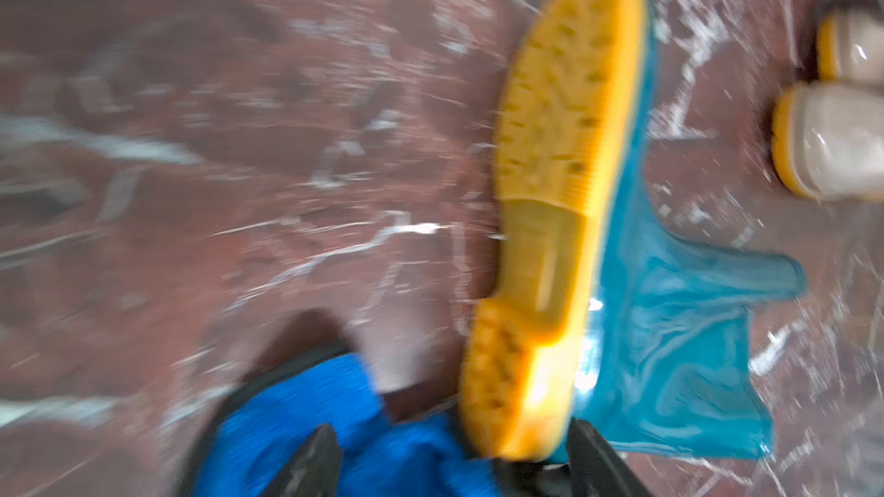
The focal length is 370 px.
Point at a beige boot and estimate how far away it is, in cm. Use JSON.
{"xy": [857, 143], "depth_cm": 29.6}
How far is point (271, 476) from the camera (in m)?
0.161
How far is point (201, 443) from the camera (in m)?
0.166
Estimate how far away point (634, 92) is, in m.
0.149
